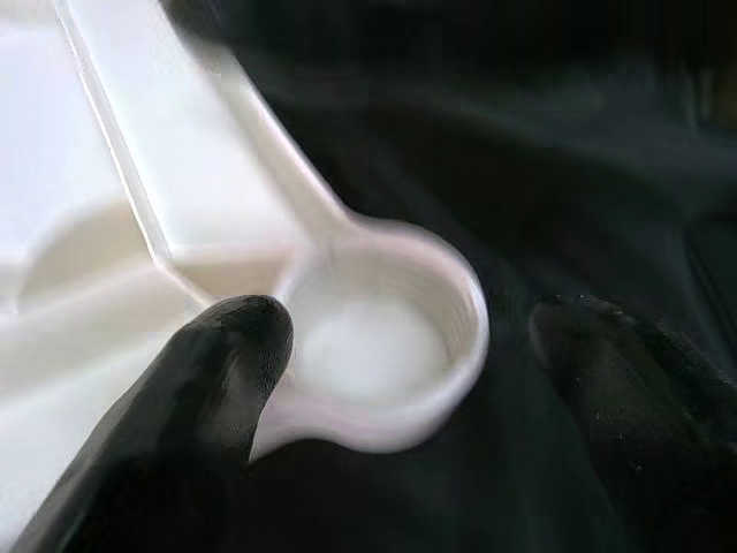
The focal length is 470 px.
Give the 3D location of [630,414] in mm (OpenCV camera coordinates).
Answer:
(40, 21, 70)

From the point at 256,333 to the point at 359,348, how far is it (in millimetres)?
58

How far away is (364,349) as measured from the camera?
5.51 inches

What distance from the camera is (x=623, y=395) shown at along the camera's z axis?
7.2 centimetres

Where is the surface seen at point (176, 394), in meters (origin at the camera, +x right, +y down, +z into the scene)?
(-0.026, 0.016, 0.063)

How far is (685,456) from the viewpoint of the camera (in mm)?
61

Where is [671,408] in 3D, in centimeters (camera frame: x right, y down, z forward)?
(4.2, 1.8, 6.3)

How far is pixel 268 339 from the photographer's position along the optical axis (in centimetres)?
9.3

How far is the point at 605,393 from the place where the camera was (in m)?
0.077

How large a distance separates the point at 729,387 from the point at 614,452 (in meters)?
0.020

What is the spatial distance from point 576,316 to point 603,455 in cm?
2.4

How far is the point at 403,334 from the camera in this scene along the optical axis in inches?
5.56

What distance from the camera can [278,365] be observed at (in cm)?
10.2

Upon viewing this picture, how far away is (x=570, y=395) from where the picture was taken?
8.8cm

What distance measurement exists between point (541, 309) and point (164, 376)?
75 millimetres

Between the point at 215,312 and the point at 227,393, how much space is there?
2.0cm

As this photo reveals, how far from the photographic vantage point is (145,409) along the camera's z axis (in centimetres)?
6.2

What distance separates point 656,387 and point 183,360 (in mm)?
69
